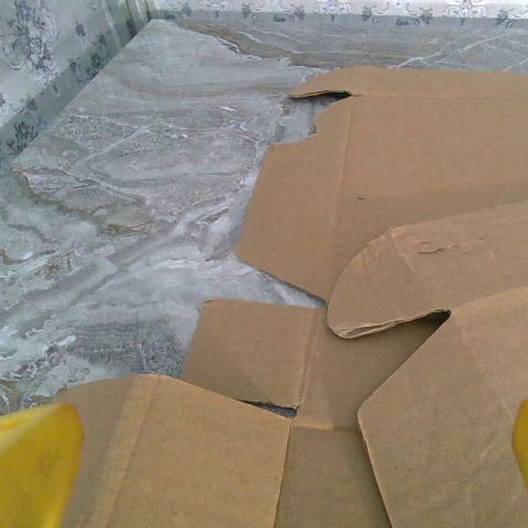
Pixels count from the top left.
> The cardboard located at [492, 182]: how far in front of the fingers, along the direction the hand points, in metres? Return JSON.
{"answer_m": 0.160}
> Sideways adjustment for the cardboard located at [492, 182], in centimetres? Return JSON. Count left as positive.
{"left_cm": -10.7}
